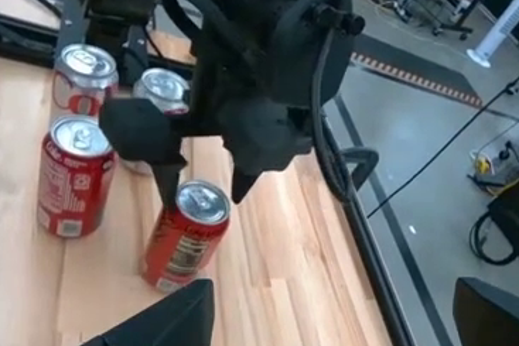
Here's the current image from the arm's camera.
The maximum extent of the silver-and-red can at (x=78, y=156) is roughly 5 inches.
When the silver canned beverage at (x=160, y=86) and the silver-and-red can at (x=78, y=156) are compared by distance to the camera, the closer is the silver-and-red can.
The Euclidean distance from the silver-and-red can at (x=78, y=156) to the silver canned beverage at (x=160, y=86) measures 6 inches.
